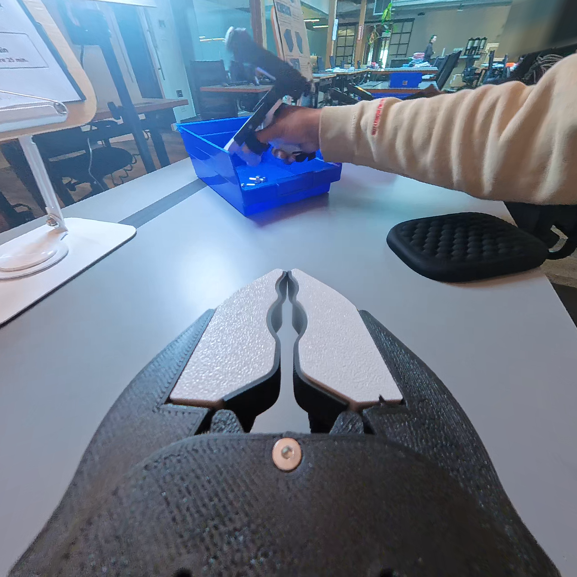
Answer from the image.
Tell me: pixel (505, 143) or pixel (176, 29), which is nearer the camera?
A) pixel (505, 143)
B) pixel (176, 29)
A

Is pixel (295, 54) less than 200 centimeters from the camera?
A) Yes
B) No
A

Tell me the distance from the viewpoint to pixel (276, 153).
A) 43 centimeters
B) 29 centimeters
A

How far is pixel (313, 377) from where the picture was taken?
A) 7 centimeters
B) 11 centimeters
A

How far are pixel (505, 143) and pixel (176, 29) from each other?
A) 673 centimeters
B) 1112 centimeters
A

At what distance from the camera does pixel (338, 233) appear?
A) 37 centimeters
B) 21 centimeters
A

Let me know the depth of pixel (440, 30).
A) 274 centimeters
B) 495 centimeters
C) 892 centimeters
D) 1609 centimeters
B

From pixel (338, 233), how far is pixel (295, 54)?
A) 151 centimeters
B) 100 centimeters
B

